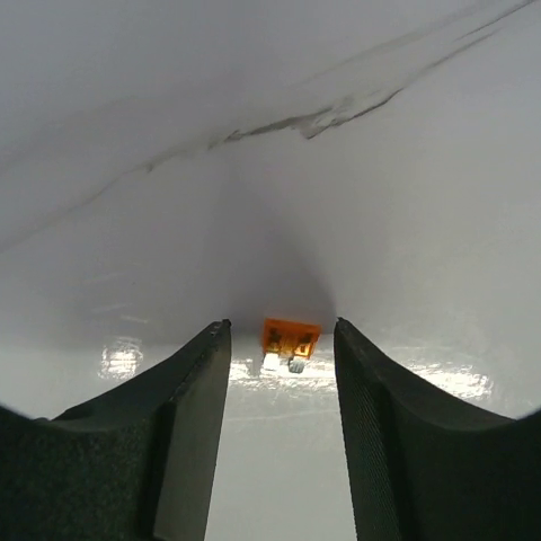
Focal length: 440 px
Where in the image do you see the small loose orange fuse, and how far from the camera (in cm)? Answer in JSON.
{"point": [290, 342], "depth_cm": 15.4}
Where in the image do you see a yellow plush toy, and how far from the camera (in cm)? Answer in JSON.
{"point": null, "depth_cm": null}
